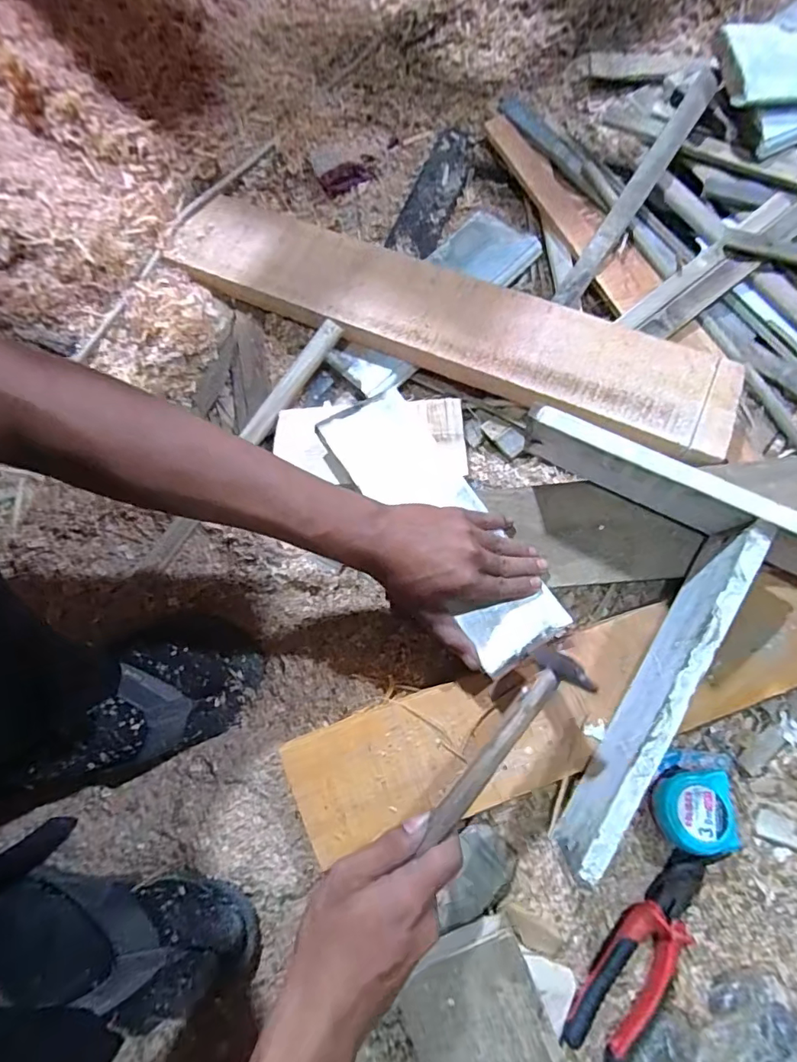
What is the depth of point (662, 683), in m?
0.359
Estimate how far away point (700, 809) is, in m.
0.392
